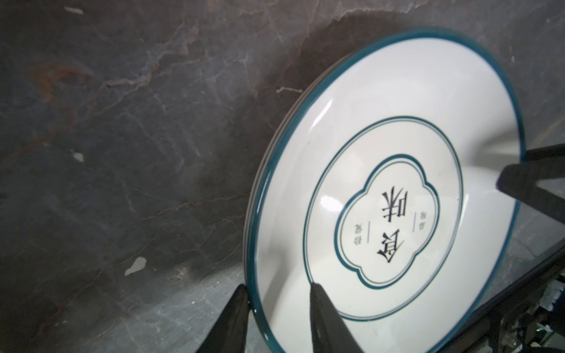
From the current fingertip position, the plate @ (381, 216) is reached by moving 0.07 m to the right, 0.01 m up and 0.04 m forward.
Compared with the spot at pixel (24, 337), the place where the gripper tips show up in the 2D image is higher.
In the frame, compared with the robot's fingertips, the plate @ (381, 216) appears higher.
